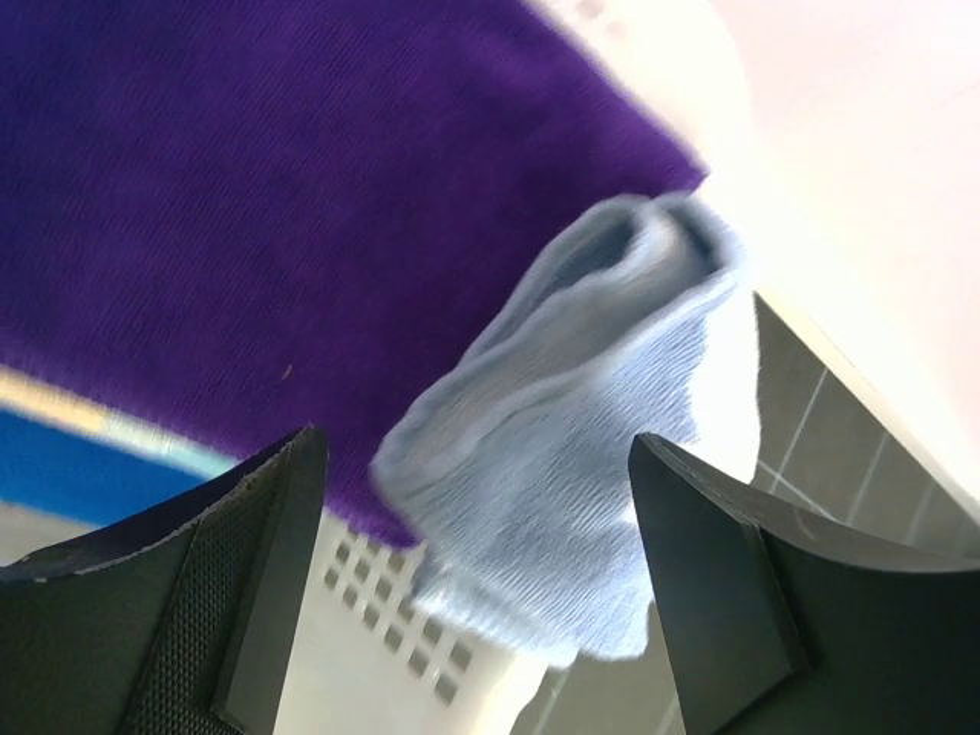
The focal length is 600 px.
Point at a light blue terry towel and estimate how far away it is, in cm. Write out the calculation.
Position in the image: (620, 340)
Opposite edges: (463, 626), (716, 217)
Span in pixels = √((716 - 463)² + (626 - 217)²) = 481 px
True span ≈ 12.2 cm
Distance from the camera = focal length · true span / span in pixels = 600 · 12.2 / 481 = 15.2 cm
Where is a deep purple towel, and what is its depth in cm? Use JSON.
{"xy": [273, 205], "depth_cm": 15.5}
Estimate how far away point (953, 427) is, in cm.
46.2
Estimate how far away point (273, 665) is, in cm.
11.0
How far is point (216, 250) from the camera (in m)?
0.15
